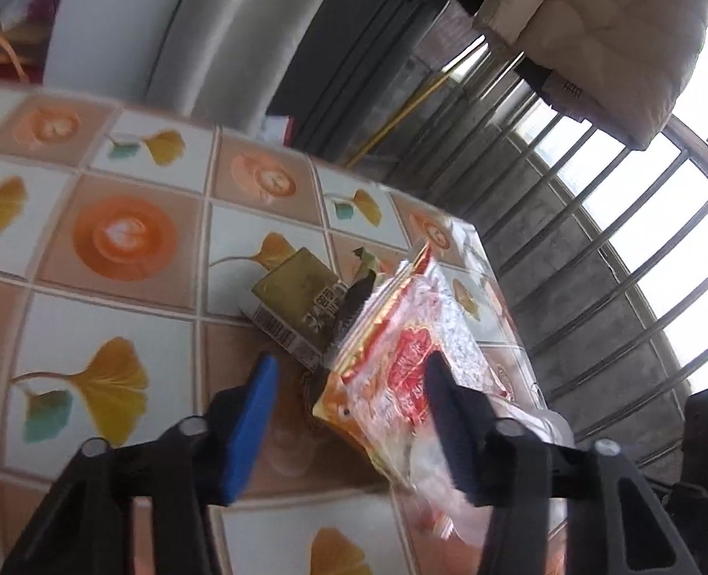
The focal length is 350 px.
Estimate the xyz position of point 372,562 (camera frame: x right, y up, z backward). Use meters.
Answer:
(0.011, -0.141, -0.138)

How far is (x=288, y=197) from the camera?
282 mm

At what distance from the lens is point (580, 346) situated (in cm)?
83.4

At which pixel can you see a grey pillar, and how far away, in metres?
(233, 10), 0.470 metres

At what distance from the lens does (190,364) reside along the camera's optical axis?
156 mm

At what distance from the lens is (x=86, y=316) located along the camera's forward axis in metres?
0.134

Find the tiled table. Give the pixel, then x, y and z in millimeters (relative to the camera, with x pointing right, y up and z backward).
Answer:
(108, 236), at (-143, 29, -166)

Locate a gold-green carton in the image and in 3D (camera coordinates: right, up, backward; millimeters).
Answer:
(301, 298), at (-28, -6, -185)

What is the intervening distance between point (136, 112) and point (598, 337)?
1.073m

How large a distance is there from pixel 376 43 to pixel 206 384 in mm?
809

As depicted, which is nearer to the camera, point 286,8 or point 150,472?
point 150,472

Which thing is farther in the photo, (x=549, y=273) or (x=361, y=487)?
(x=549, y=273)

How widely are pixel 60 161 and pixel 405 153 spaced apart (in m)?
1.611

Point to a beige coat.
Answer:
[600, 4]

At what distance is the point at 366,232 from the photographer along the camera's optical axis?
314 millimetres

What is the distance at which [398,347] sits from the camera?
179 mm

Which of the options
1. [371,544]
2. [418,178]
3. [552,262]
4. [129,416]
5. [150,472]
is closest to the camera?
[150,472]

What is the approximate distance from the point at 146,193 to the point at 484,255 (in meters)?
0.407

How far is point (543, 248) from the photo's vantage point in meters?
0.992

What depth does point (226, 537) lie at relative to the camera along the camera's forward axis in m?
0.114

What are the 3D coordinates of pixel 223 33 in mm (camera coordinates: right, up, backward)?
(-250, 488, -505)

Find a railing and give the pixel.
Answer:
(657,247)
